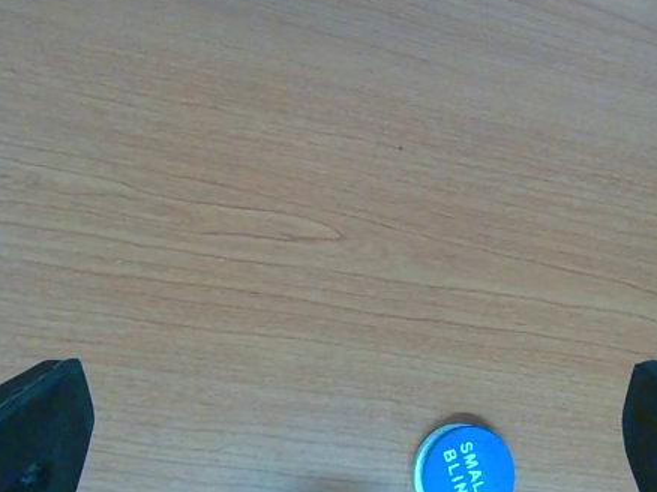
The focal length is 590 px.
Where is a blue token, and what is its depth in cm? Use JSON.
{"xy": [464, 462], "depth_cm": 28.4}
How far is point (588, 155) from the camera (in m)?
0.333
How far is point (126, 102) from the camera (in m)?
0.287
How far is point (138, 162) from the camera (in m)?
0.284
